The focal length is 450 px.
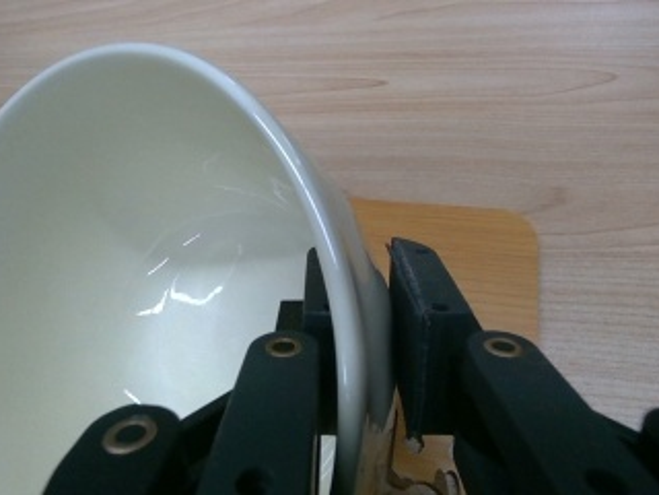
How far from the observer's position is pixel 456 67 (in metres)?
0.207

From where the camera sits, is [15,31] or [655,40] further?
[15,31]

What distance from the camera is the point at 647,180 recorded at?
165mm

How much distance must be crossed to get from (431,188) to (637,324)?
0.275ft

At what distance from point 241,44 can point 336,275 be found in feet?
0.691

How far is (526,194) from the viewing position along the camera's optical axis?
6.71 inches

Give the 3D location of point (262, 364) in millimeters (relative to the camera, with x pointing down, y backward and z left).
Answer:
(17, -66, 10)

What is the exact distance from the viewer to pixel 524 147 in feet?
0.591

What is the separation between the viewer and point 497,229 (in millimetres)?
164

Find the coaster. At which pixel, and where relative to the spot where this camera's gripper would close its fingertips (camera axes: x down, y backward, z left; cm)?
[470,256], offset (-0.3, -4.8, -4.2)

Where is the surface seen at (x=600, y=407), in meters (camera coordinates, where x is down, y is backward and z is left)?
(0.048, -0.134, -0.082)

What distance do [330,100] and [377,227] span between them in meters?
0.075

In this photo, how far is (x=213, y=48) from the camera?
24.3cm

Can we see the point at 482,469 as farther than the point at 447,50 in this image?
No

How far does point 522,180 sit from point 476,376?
0.424 ft

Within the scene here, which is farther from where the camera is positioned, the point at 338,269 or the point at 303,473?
the point at 338,269

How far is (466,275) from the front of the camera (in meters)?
0.158

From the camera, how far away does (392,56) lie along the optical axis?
21.7 centimetres
